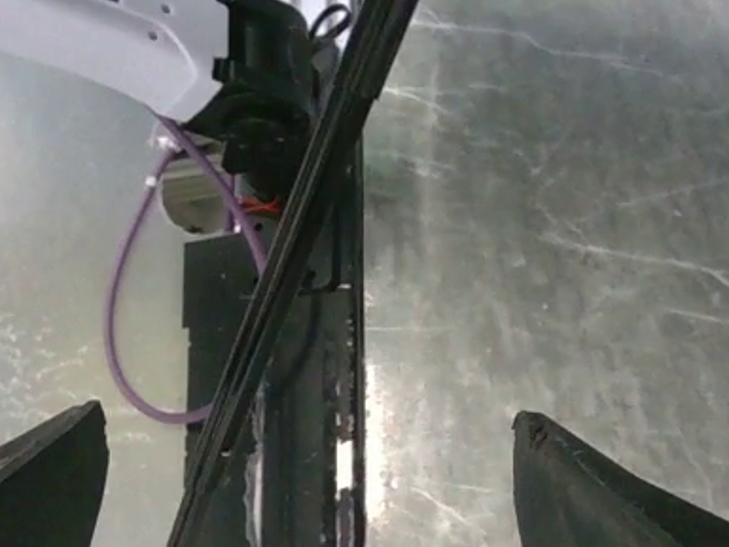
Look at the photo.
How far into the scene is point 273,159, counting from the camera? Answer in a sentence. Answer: Point 273,159 sits 52.0 cm from the camera.
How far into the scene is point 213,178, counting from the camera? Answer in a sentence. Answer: Point 213,178 sits 60.4 cm from the camera.
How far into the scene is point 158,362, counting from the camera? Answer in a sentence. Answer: Point 158,362 sits 57.8 cm from the camera.
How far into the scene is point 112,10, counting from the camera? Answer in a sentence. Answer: Point 112,10 sits 41.5 cm from the camera.
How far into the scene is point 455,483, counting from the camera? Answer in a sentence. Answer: Point 455,483 sits 49.9 cm from the camera.
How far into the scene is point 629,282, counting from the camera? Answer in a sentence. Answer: Point 629,282 sits 51.2 cm from the camera.
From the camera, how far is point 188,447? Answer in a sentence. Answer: Point 188,447 has a depth from the camera of 54.9 cm.
